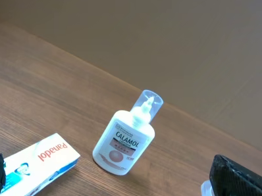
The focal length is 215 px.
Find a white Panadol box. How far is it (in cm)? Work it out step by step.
Location: (39, 166)
Opposite edges: (18, 153), (43, 186)
Size in pixels = √((43 - 18)² + (186 - 153)²) = 41 px
Real size ≈ 4.9 cm
Depth = focal length × real size / size in pixels = 215 × 4.9 / 41 = 25.7 cm
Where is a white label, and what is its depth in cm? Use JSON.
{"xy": [128, 140], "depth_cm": 28.8}
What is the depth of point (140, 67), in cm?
60.8
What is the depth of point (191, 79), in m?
0.591
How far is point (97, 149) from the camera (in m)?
0.324
